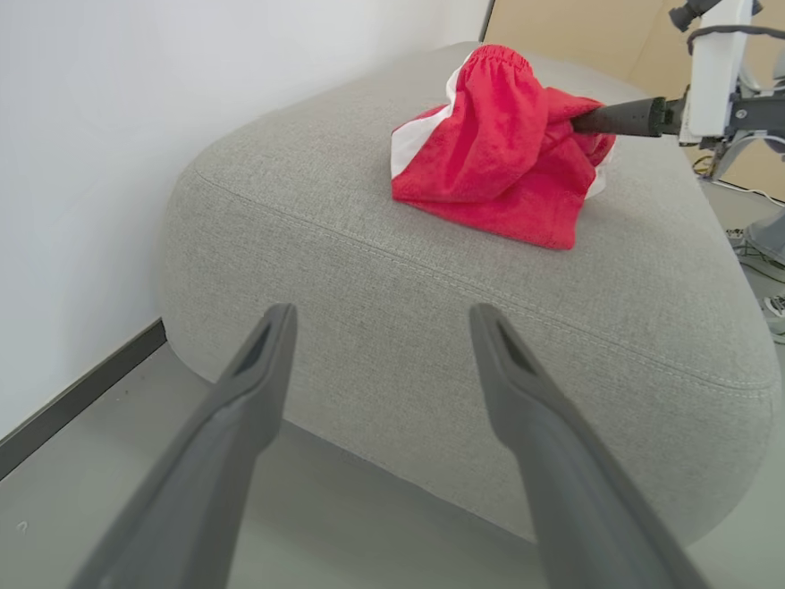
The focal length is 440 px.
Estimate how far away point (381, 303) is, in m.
0.331
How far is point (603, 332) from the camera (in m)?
0.303
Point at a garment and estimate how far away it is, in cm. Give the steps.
Position in the image: (493, 161)
Opposite edges: (471, 226), (531, 70)
Size in the image = √((531 − 471)² + (226 − 70)²) = 167 px
True size ≈ 11.8 cm
Depth = focal length × true size ÷ size in the image = 440 × 11.8 ÷ 167 = 31.1 cm
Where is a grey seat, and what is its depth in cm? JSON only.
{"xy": [628, 308], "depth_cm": 31.0}
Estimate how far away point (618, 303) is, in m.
0.311
